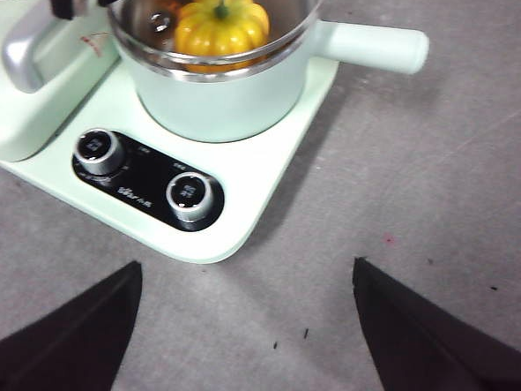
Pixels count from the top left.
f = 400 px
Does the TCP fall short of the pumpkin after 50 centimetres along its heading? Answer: no
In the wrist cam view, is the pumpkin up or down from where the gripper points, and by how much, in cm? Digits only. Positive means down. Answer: -7.1
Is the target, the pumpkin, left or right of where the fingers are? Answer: left
